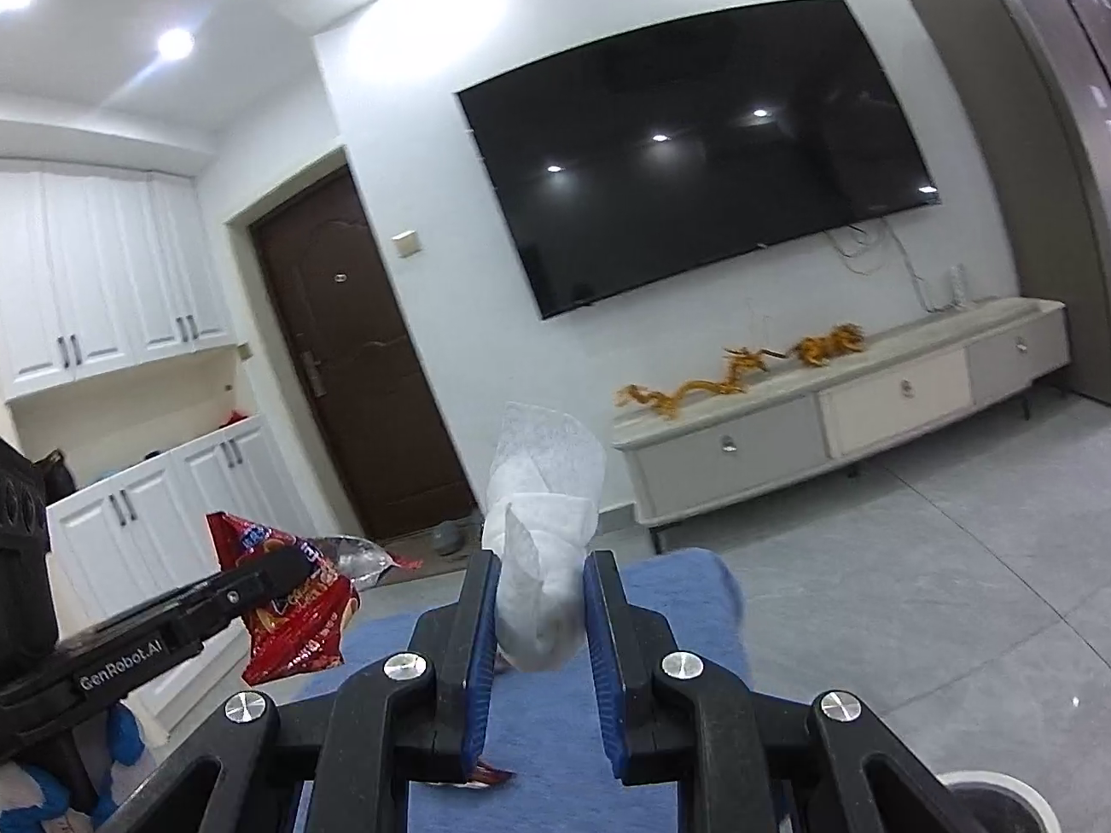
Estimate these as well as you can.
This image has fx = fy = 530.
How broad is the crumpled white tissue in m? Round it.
0.03 m.
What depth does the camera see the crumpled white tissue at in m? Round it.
0.13 m.
